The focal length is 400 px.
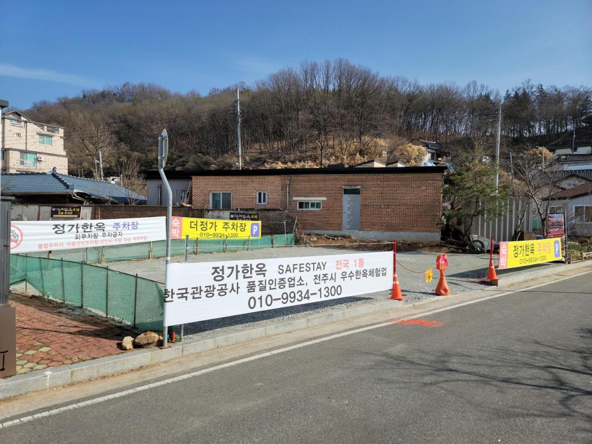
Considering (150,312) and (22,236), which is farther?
(22,236)

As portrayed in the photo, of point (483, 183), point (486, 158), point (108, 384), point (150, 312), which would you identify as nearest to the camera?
point (108, 384)

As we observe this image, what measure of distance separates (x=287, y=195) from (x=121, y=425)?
24987mm

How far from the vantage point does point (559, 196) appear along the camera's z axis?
35.0 m

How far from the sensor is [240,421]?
13.1 ft

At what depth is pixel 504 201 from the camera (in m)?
22.8

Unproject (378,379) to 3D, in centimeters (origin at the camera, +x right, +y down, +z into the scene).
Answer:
(104, 199, 509)

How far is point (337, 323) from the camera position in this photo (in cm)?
798

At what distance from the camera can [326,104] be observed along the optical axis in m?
72.8

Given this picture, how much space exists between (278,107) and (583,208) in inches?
2140

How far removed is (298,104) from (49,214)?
57285 millimetres

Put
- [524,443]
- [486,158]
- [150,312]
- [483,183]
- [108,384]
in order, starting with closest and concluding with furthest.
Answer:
[524,443]
[108,384]
[150,312]
[483,183]
[486,158]

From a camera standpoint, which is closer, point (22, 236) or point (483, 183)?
point (22, 236)

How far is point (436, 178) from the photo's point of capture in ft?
83.0

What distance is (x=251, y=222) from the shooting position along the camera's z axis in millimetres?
23328

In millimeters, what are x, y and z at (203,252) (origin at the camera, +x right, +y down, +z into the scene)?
(-4326, 1419, 18828)

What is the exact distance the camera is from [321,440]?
365 centimetres

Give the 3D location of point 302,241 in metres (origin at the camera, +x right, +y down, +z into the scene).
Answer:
(0.40, 1.21, 24.38)

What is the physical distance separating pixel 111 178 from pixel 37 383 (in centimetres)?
5722

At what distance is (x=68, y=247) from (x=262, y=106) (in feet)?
210

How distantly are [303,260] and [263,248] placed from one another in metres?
13.3

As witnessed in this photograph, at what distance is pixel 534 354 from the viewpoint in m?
6.05

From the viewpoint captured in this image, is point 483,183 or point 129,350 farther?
point 483,183
